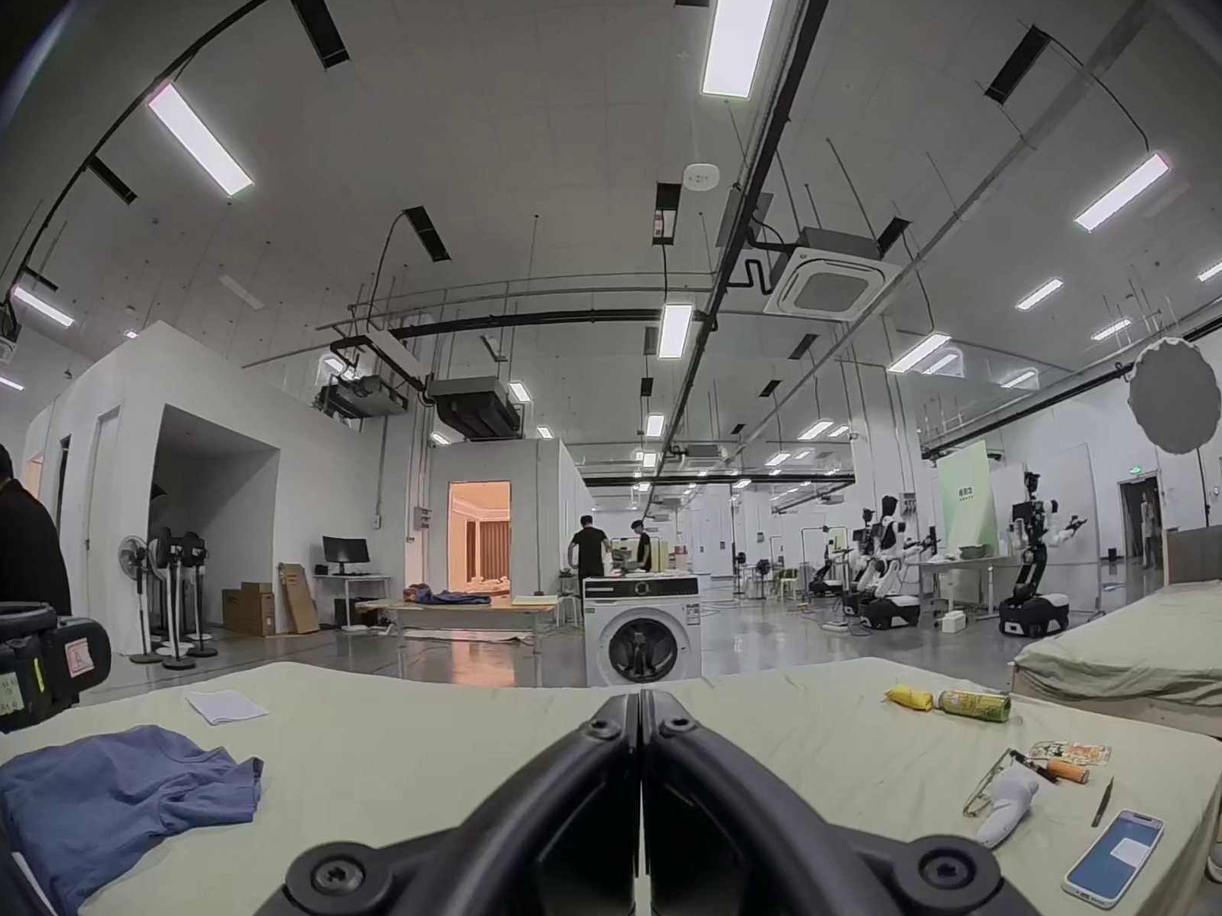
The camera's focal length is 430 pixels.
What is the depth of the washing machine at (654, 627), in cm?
219.5
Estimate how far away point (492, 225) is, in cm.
472.3
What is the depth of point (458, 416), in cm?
610.3
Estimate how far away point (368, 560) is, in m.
5.51
